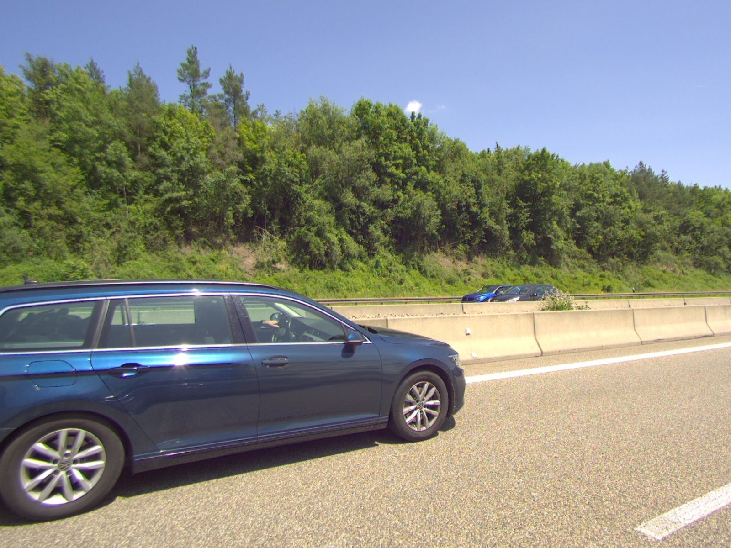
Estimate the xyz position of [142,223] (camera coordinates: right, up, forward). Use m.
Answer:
(-16.26, 3.58, 32.86)

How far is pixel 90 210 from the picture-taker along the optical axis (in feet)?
97.1

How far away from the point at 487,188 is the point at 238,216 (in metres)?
27.2

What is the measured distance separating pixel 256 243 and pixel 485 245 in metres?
27.0

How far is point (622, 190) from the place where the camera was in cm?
6272

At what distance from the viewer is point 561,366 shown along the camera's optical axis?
24.7 feet

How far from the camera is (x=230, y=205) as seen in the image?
36.1m

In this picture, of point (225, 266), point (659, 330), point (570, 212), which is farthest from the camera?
point (570, 212)

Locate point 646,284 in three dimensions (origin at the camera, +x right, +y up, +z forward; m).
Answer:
(35.41, -1.24, 56.46)

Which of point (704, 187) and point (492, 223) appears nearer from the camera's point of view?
point (492, 223)

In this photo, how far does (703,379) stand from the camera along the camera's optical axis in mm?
6665

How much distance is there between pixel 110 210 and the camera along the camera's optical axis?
30.8 metres

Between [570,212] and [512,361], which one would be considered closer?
[512,361]

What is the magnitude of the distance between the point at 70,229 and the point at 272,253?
1350 centimetres

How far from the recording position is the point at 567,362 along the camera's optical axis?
7.82 m

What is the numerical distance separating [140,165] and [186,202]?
14.2 ft

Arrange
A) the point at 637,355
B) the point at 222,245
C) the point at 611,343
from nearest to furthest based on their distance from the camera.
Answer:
the point at 637,355
the point at 611,343
the point at 222,245

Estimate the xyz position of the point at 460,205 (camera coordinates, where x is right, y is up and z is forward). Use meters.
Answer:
(10.08, 6.96, 47.62)

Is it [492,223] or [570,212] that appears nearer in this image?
[492,223]

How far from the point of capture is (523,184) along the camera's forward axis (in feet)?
169

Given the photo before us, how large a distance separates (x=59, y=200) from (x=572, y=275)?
49824 millimetres

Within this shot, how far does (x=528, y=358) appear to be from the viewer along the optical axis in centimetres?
817

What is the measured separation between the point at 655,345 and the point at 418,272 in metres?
30.8
